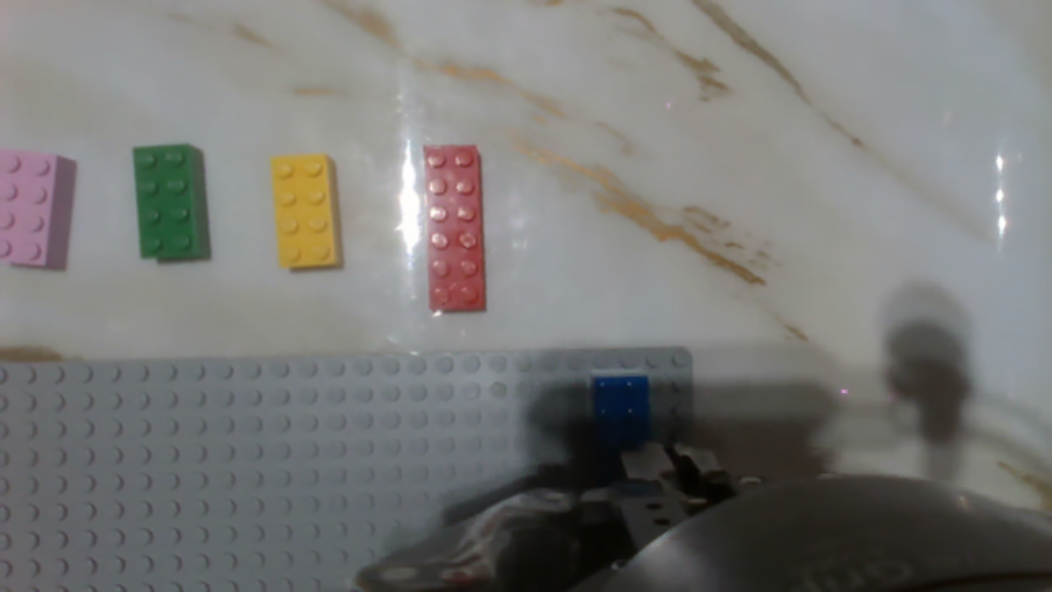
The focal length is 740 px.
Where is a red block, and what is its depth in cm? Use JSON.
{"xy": [451, 161], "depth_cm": 22.0}
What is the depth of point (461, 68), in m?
0.226
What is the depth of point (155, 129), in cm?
22.1
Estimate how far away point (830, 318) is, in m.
0.231
